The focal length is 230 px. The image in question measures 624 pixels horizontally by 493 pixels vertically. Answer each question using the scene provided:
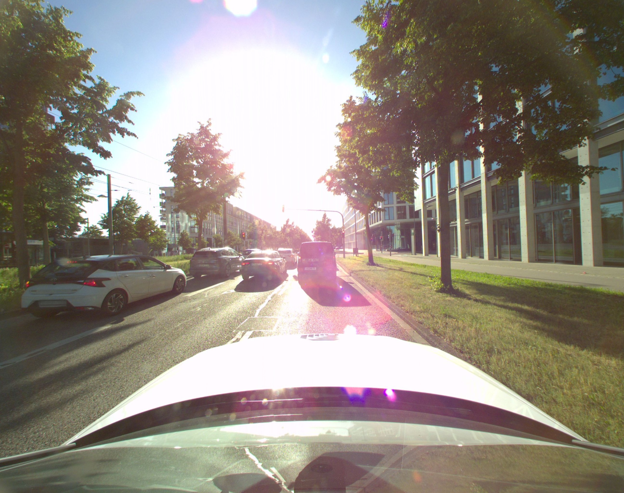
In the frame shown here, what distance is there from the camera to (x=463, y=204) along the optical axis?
2360 centimetres

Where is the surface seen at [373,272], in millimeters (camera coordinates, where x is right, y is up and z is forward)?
(2924, -1395, 11882)

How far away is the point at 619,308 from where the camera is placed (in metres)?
4.81

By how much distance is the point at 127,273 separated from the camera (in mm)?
6049

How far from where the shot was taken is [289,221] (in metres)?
72.9

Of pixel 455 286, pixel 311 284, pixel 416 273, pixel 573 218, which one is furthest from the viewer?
pixel 573 218

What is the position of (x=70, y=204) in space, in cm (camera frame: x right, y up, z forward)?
(-1849, 304, 1753)

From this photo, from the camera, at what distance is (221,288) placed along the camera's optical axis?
910cm

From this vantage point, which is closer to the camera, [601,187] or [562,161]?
[562,161]

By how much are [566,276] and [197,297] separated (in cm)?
1432

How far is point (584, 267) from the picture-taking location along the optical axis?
468 inches

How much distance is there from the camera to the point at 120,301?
5771 mm

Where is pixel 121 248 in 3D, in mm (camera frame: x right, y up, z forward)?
(-31169, -573, 37323)

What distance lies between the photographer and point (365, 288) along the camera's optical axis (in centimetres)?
851

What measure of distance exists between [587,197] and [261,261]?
17413mm

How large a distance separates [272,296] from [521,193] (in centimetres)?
1896

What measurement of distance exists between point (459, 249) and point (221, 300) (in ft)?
80.3

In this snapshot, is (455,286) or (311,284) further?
(311,284)

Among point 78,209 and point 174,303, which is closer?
point 174,303

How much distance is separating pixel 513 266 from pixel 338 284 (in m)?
12.1

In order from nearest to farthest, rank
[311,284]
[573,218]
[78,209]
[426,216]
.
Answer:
[311,284], [573,218], [78,209], [426,216]

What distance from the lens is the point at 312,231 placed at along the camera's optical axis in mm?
72891

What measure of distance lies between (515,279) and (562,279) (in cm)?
184
